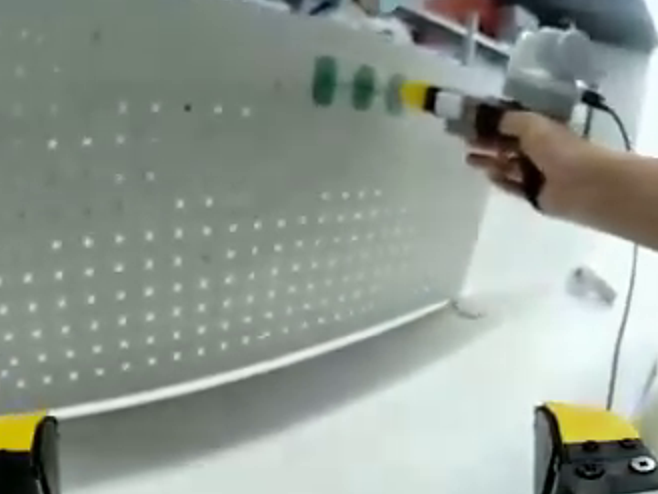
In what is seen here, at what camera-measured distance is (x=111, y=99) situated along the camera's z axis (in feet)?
0.846

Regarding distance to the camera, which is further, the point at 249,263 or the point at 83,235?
the point at 249,263

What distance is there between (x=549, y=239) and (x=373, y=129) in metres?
1.015

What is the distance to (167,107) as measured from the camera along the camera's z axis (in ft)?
0.944

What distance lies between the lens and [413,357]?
0.544m

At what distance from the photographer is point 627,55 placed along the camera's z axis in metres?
3.782

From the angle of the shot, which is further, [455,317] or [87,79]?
[455,317]

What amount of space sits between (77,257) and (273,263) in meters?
0.189

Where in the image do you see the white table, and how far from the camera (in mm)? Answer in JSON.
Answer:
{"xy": [345, 489], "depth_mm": 331}

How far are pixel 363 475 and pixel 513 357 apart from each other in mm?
325

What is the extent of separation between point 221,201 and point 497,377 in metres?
0.419

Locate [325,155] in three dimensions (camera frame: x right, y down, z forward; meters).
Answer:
(-0.003, -0.089, 0.404)

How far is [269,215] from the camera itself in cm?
39.0

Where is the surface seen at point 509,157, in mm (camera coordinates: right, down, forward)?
(166, -79, 359)

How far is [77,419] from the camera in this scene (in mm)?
329

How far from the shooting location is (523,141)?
0.308 m

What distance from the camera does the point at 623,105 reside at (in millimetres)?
3938

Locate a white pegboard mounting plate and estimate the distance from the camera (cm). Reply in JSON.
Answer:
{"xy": [147, 209], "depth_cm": 31.0}

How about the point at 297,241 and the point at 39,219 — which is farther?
the point at 297,241

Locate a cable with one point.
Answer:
(621, 317)
